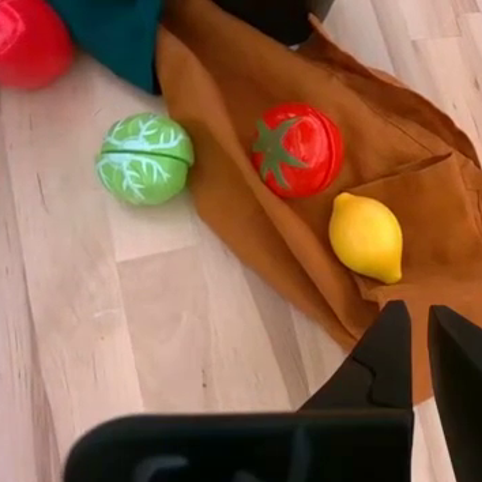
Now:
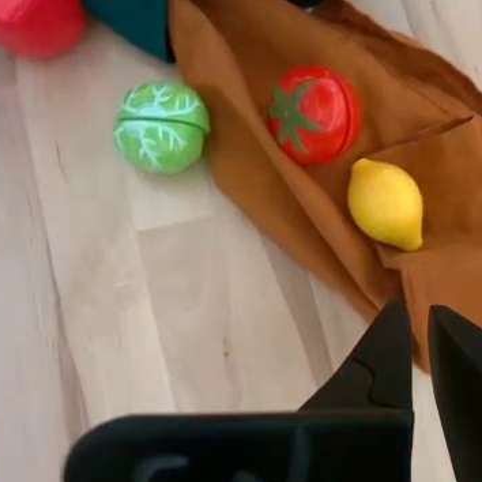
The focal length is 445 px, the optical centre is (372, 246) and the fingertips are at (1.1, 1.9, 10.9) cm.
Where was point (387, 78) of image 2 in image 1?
[369, 115]
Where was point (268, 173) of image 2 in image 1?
[251, 206]
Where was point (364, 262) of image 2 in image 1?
[344, 294]
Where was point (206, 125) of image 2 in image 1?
[190, 159]
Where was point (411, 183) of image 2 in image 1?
[391, 216]
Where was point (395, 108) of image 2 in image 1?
[376, 144]
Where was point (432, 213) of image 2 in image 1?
[411, 246]
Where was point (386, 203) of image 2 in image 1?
[366, 236]
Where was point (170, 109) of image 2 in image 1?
[155, 142]
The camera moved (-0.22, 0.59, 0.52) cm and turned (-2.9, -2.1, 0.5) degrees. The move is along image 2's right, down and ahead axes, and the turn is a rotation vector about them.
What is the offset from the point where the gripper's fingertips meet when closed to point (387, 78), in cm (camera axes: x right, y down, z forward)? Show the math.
Match in image 1: (369, 115)
Lens distortion: small
With the camera's turn undone = (369, 115) rotated by (2.9, 2.1, -0.5) degrees = (384, 90)
Shift in y = 90 − 78 = 12 px
Pixels from centre = 90 − 246 = -156 px
Depth = (focal length × move down − pixels from centre × move ahead) / shift = (445 × 0.59 − (-156) × 0.52) / 12 = (262.55 − (-81.12)) / 12 = 343.67 / 12 = 28.6 cm
Right of the camera = (x − centre x) × depth / focal length = (387 − 372) × 28.6 / 445 = 1.0 cm
Down from the camera = (y − centre y) × depth / focal length = (78 − 246) × 28.6 / 445 = -10.8 cm
Offset = (right, down, depth) − fingertips = (1.0, -10.8, 28.6) − (1.1, 1.9, 10.9) = (-0.1, -12.7, 17.7) cm
Between the fingers? no
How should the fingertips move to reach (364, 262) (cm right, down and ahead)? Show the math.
Match in image 1: (344, 294)
Lens distortion: small
With the camera's turn undone = (344, 294) rotated by (2.9, 2.1, -0.5) degrees = (361, 271)
Shift in y = 271 − 262 = 9 px, too small to triangulate
Depth ≈ 26.5 cm
Right of the camera = (x − centre x) × depth / focal length = (364 − 372) × 26.5 / 445 = -0.5 cm
Down from the camera = (y − centre y) × depth / focal length = (262 − 246) × 26.5 / 445 = 1.0 cm
Offset = (right, down, depth) − fingertips = (-0.5, 1.0, 26.5) − (1.1, 1.9, 10.9) = (-1.6, -0.9, 15.6) cm
Between the fingers? no
